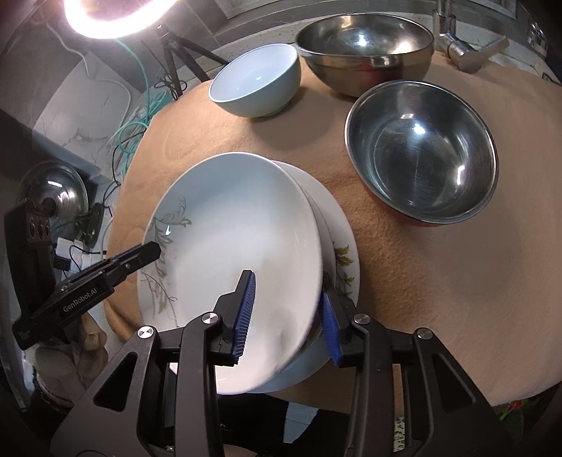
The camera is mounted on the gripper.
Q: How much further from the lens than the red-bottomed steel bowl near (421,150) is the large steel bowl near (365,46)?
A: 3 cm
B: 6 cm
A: A
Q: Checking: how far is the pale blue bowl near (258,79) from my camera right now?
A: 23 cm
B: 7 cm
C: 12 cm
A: A
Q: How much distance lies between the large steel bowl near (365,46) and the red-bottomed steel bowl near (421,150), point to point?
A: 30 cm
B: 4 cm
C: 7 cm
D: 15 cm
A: D
